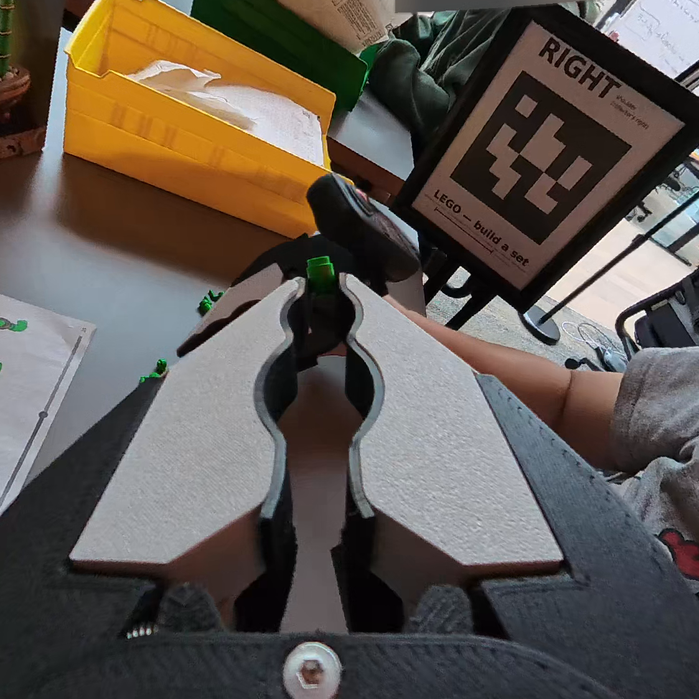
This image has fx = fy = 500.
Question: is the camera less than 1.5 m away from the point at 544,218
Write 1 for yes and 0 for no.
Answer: 1

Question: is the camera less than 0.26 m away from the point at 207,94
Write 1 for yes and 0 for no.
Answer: 0

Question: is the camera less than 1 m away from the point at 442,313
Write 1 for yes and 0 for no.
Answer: 0

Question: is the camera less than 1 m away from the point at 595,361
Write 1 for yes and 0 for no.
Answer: 0

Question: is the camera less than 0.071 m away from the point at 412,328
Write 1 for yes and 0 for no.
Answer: 0

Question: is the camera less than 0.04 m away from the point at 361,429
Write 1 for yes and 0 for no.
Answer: 0

